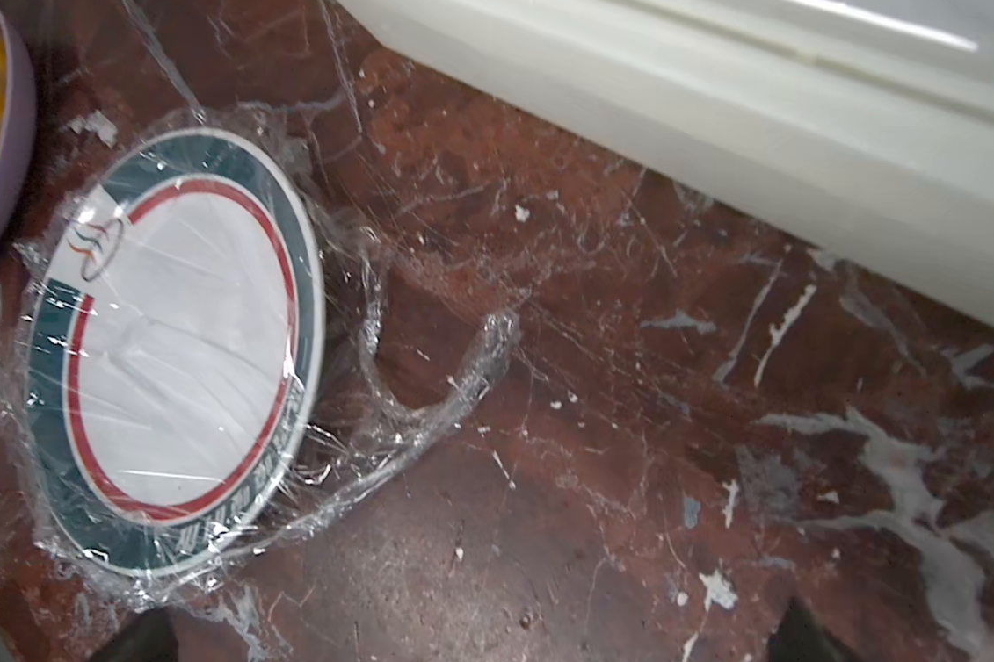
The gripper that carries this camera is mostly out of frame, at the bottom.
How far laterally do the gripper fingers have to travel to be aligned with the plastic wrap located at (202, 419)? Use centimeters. Just about 11.7 cm left.
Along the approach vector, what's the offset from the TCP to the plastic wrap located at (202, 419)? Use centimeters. Looks like 14.5 cm.
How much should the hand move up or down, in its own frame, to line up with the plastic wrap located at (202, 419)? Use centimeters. Go 7.2 cm down.
